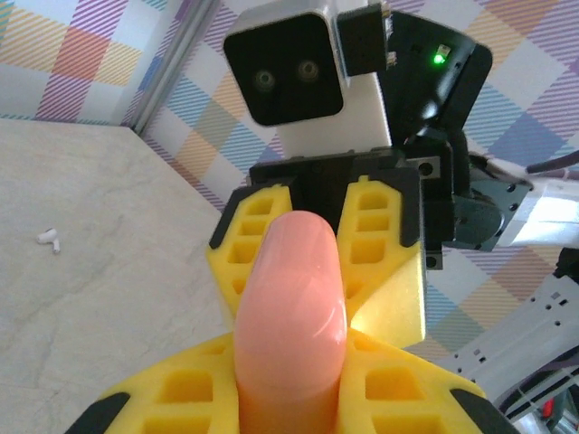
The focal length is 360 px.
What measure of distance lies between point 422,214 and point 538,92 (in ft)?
2.199

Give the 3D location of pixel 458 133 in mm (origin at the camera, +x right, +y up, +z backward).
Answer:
(109, 53, -221)

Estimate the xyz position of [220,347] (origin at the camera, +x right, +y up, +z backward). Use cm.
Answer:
(-1.4, -2.8, -7.7)

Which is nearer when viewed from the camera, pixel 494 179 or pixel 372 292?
pixel 372 292

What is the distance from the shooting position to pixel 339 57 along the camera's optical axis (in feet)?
0.433

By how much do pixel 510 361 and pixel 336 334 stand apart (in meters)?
0.430

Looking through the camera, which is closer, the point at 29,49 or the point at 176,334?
the point at 176,334

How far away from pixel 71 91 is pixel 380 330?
76.0 centimetres

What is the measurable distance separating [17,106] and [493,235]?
2.374 ft

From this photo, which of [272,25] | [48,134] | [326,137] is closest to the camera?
[272,25]

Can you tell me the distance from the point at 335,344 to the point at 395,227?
0.060 metres

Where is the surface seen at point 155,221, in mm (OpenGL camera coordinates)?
(-219, -6, -601)

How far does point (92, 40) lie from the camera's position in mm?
629

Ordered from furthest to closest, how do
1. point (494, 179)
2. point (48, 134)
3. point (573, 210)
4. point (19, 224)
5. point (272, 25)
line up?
1. point (48, 134)
2. point (19, 224)
3. point (573, 210)
4. point (494, 179)
5. point (272, 25)

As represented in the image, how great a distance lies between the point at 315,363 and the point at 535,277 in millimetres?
785

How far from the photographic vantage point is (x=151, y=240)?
55.8 centimetres

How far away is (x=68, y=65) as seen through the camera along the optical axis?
2.046 ft

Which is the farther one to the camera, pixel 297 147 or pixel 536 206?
pixel 536 206

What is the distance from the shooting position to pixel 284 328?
60mm

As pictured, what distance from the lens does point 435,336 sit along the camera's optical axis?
755 millimetres

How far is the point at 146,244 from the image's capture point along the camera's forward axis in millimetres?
542

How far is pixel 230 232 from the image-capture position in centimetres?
13.2

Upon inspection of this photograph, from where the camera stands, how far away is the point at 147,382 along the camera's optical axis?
64mm
